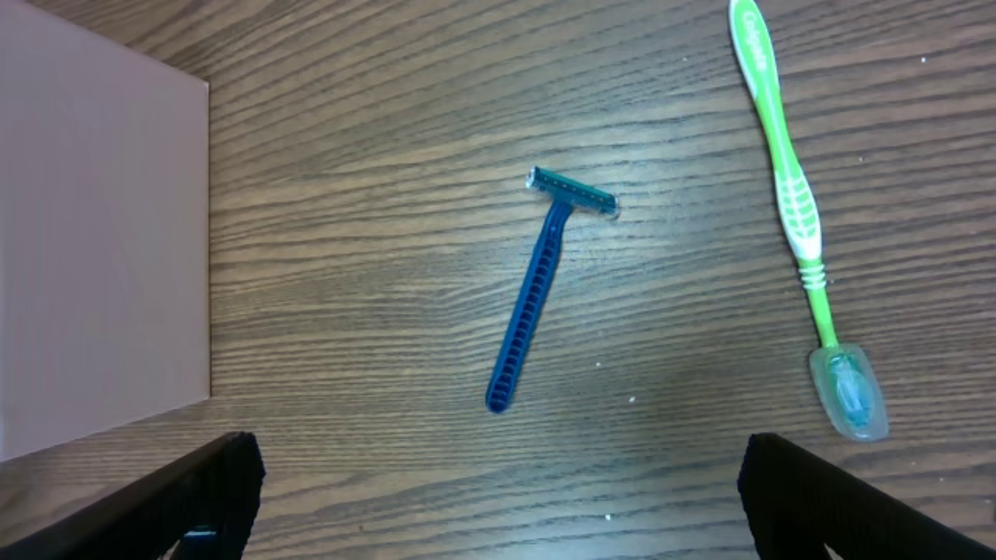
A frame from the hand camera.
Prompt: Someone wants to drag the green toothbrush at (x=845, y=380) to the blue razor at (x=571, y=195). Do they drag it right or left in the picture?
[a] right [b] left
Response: b

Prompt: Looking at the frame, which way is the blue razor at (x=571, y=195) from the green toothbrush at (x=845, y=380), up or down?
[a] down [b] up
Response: b

